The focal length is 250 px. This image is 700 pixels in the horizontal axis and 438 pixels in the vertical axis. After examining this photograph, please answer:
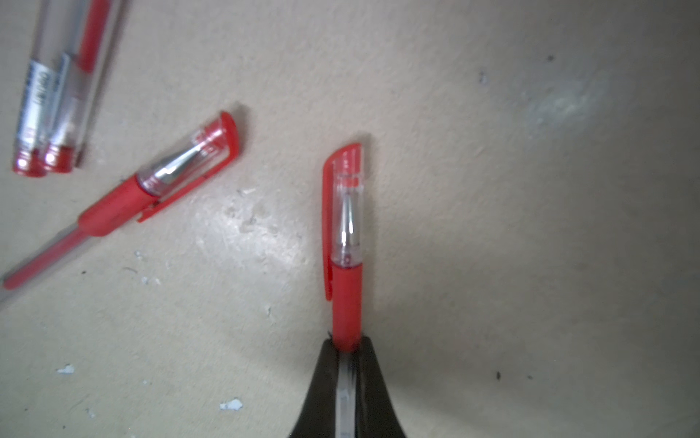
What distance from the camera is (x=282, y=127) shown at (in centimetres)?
8.1

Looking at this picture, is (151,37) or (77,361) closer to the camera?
(151,37)

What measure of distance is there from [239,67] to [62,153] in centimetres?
6.8

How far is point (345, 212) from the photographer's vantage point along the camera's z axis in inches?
3.05

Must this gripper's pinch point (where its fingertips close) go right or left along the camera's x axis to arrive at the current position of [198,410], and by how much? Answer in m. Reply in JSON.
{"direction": "left", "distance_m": 0.066}

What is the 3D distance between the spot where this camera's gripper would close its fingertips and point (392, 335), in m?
0.020

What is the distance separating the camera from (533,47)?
0.228 ft

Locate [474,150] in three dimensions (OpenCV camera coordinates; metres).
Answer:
(0.040, -0.019, 0.077)

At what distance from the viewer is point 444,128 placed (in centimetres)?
7.6

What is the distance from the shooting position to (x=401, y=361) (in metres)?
0.097

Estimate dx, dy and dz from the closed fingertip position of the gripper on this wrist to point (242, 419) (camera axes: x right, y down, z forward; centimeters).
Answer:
(-4.6, 3.5, 1.7)

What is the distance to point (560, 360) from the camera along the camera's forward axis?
0.090 meters

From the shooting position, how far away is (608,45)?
6.8 centimetres

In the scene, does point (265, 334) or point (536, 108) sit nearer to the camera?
point (536, 108)

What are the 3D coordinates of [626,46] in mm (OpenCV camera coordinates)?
(77, -43, 68)

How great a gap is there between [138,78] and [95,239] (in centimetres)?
6.1

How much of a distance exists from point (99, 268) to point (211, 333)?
5.1cm

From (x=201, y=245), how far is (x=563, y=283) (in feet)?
0.425

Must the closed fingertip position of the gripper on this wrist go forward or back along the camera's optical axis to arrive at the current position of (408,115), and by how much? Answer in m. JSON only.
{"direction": "back", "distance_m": 0.018}

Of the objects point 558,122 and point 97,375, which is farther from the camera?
point 97,375

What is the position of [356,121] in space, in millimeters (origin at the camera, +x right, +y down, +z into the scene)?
(3, -28, 78)

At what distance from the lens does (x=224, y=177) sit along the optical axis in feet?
0.284

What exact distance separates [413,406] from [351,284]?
0.203ft

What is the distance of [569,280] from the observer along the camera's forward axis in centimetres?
8.3

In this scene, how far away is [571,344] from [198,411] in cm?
15.6
